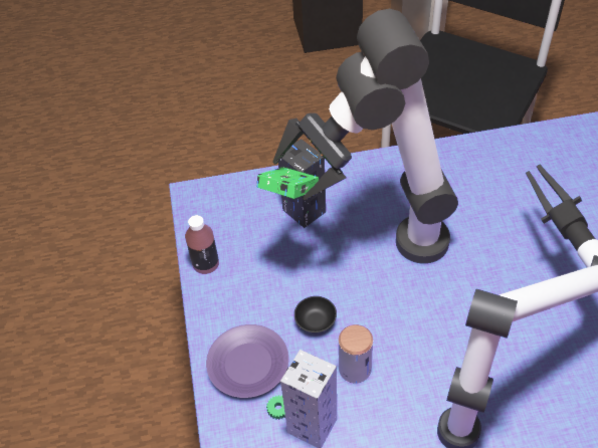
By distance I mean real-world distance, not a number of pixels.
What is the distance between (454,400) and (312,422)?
256 millimetres

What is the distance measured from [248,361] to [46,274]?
1320mm

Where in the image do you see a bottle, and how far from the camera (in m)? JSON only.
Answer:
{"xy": [201, 246], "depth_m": 1.623}

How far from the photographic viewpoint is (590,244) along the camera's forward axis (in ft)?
4.628

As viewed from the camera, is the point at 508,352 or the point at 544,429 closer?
the point at 544,429

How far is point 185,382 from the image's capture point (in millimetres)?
2349

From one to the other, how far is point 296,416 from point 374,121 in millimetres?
541

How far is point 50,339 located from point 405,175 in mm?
1420

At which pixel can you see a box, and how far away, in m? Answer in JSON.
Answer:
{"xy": [310, 398], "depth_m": 1.281}

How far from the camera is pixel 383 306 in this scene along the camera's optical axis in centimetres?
162.3

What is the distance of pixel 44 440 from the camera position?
2254mm

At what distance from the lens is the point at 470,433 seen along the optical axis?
1398 mm

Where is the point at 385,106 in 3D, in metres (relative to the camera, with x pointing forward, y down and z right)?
(1.283, -0.197, 0.145)

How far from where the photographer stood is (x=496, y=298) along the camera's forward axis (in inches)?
45.43

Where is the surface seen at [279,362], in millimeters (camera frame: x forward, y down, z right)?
(1538, 278, -38)

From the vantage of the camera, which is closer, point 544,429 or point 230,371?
point 544,429

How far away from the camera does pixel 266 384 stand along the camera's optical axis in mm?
1508

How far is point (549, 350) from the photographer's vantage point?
153.8 cm
